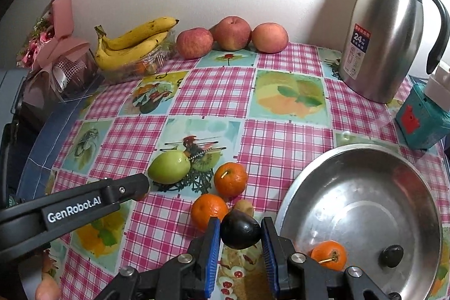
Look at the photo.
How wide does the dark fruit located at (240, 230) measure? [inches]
Best guess: 1 inch.
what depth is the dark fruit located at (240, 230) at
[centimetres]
Close to 11 centimetres.
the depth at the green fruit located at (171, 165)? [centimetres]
That's 20 centimetres.
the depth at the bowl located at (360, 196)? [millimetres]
197 millimetres, roughly.
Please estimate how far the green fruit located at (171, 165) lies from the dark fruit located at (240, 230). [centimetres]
Roughly 13 centimetres in a straight line.
